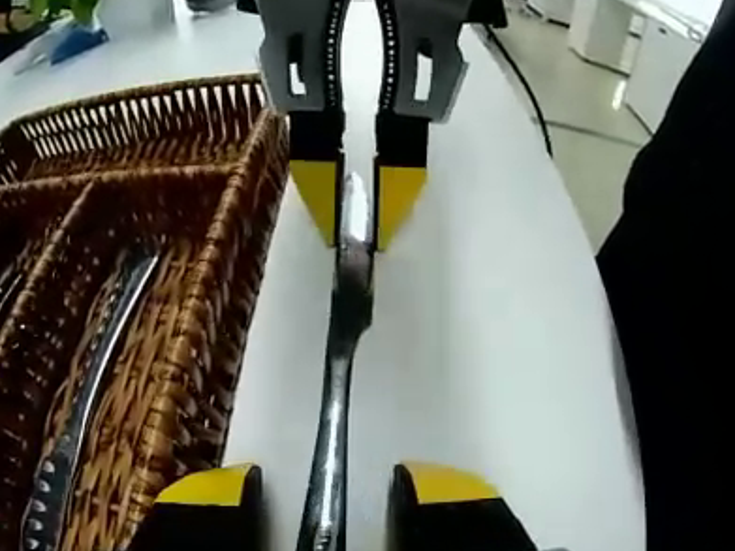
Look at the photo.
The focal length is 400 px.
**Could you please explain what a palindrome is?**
A palindrome is a word or phrase that reads the same forwards and backwards, such as "level".

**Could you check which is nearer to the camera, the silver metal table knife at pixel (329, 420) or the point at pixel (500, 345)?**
silver metal table knife

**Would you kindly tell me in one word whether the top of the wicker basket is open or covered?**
Open

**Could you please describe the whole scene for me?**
A shiny metal utensil extends along a white surface between yellow-tipped black gripper fingers, with more gripper parts at the top of the view. To the left is a brown woven basket with compartments holding metal cutlery. A dark shape fills the right side, and a pale floor is visible in the background.

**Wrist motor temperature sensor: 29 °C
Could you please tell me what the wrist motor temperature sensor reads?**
The wrist motor temperature sensor reads 29 °C.

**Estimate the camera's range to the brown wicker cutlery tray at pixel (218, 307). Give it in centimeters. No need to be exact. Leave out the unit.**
13

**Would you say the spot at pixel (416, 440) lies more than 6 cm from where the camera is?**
yes

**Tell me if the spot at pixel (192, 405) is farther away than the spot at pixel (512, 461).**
no

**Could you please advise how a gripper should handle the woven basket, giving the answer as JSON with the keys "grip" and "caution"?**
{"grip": "Hold the rim gently but firmly and keep the basket level", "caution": "Avoid squeezing hard, as the woven strands could bend or snap, and the contents could slide out"}

